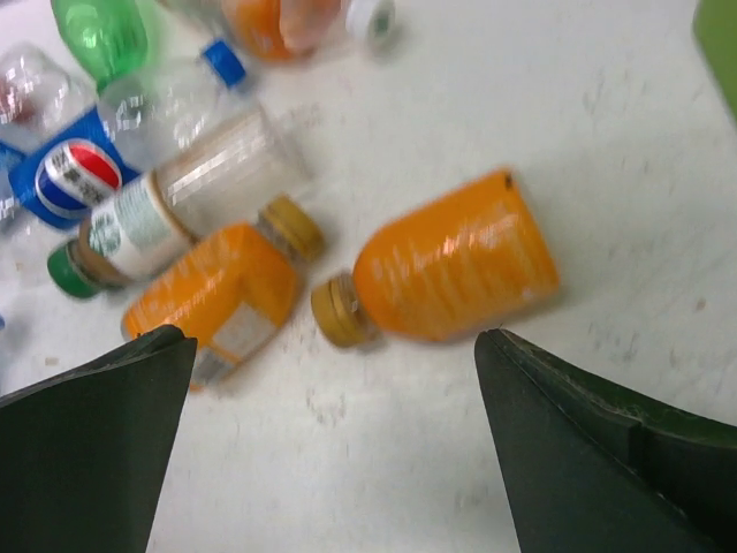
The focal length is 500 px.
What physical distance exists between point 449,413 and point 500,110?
17.6 cm

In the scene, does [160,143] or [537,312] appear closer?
[537,312]

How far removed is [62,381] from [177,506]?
23.2 centimetres

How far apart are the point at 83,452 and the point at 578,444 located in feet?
0.293

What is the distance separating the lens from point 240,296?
26.1cm

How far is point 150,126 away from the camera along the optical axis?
0.329 meters

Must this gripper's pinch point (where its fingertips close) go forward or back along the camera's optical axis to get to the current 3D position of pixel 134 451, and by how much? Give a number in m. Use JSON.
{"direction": "back", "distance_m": 0.040}

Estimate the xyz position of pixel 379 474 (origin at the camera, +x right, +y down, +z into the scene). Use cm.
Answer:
(0.6, 10.3, 26.2)

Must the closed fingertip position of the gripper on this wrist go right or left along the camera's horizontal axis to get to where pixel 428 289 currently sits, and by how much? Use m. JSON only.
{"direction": "right", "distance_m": 0.038}

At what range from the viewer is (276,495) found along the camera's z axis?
27.3cm

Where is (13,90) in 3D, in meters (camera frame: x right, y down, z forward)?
(-0.255, -0.134, 0.342)

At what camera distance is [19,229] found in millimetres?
349

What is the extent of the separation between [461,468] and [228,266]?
0.157 metres

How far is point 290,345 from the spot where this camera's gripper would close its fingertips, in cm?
15.1

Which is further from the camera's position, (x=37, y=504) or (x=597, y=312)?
(x=597, y=312)

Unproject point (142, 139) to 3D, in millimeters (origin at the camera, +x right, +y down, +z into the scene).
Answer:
(-152, -92, 327)

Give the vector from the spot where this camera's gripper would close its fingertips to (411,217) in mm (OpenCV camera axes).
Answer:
(31, -46, 91)

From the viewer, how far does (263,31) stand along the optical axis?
0.311m

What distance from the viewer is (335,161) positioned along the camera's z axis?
318mm

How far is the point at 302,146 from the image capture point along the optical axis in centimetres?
32.8

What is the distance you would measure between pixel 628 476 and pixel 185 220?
0.268 m

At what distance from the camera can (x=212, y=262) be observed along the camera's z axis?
0.262 meters

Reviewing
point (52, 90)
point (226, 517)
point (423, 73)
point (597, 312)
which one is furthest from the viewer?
point (52, 90)

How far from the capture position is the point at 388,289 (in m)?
0.234

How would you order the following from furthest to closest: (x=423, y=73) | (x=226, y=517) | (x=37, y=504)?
1. (x=423, y=73)
2. (x=226, y=517)
3. (x=37, y=504)

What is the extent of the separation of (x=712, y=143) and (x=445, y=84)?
0.482ft
